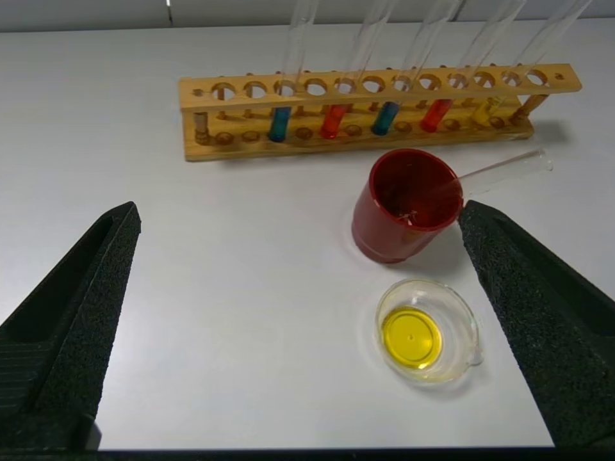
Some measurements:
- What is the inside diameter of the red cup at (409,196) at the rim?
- 7.6 cm
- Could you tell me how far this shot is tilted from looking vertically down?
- 28°
